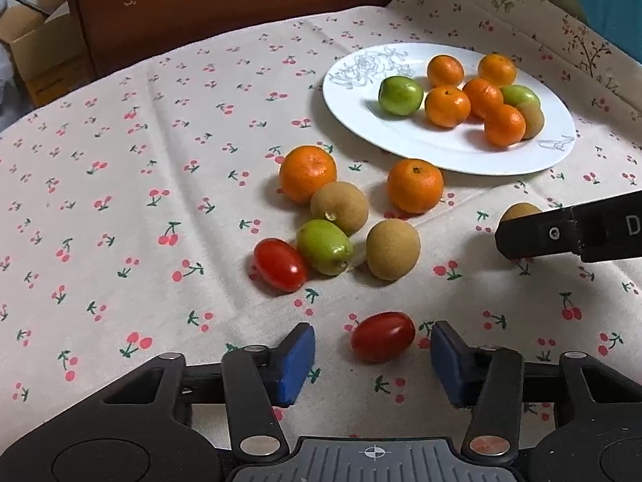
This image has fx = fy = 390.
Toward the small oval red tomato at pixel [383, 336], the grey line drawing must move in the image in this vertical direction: down.
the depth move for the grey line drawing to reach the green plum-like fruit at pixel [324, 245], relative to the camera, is closer
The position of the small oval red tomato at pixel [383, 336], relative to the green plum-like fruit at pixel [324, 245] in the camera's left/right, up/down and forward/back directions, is 2.7 centimetres right, 3.6 centimetres down and 2.3 centimetres back.
